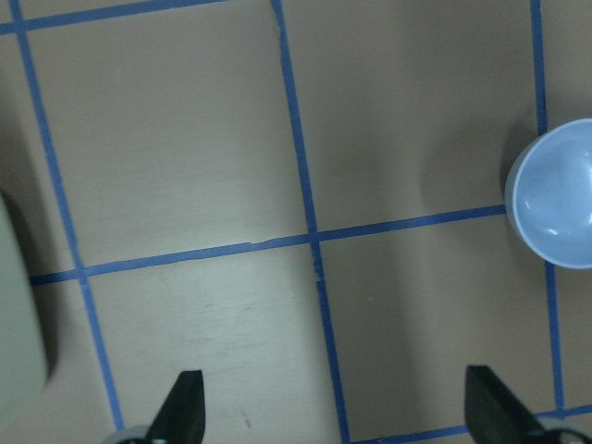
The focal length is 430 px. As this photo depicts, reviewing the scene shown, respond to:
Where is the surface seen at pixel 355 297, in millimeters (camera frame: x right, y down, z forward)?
(65, 89, 497)

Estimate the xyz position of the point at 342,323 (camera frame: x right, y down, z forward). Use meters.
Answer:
(0.050, 0.119, 0.500)

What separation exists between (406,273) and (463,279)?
0.221 ft

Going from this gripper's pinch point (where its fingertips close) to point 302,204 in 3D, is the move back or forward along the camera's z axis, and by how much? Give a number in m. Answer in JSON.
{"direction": "forward", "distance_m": 0.328}

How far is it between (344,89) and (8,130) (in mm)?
380

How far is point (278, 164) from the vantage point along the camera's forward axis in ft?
1.591

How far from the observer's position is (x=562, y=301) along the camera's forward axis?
19.70 inches

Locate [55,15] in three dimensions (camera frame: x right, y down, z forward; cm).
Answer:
(-26.9, -22.7, 46.9)

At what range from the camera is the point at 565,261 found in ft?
1.478

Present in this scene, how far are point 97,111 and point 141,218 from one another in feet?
0.424

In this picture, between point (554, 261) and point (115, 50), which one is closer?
point (554, 261)

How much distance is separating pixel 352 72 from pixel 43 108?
0.348m

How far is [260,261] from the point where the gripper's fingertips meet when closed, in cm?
33.8

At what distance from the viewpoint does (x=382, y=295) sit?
497 mm

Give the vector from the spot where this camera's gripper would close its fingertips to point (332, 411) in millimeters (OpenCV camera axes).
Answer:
(27, 167, 347)

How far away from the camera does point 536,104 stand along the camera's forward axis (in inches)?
18.97

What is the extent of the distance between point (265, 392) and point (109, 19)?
45.9cm

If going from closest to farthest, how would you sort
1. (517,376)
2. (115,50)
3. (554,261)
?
(554,261), (115,50), (517,376)

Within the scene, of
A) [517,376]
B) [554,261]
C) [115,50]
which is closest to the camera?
[554,261]

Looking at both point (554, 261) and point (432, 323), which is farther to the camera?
point (432, 323)

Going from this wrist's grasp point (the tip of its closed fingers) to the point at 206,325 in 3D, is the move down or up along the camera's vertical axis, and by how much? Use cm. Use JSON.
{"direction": "down", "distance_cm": 6.3}

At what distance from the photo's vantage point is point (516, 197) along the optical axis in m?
0.483

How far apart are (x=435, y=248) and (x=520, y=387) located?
0.648 ft

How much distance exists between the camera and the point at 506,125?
0.484 meters

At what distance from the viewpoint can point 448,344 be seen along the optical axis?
0.503 metres

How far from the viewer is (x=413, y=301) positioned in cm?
49.8
